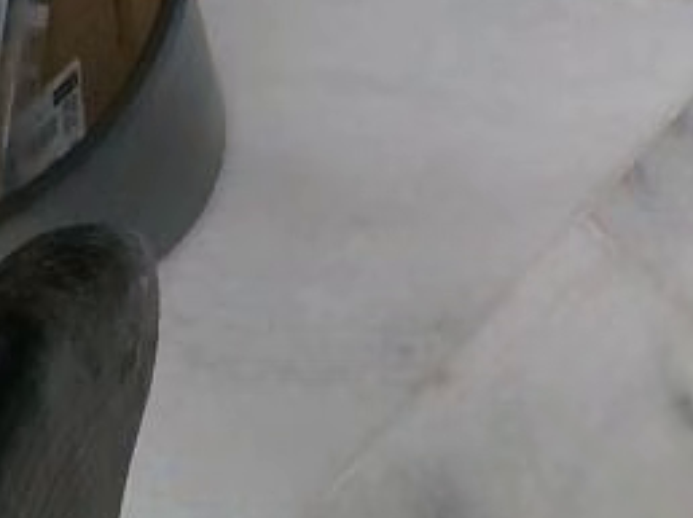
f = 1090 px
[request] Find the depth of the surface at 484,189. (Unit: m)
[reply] Depth: 0.712 metres.
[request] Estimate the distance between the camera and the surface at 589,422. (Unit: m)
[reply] It's 0.676 metres away.
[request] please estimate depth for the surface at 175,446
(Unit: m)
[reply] Close to 0.691 metres.
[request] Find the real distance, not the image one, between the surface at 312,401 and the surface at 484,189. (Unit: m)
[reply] ~0.177 metres
